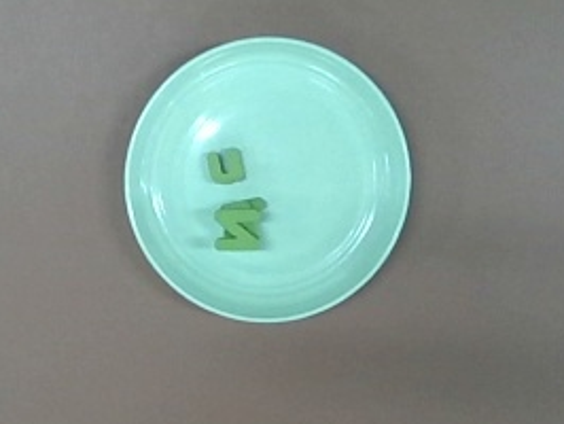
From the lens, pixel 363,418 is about 63.1 cm away.
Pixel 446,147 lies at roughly 61.5 cm from the camera.
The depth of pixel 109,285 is 60.7 cm.
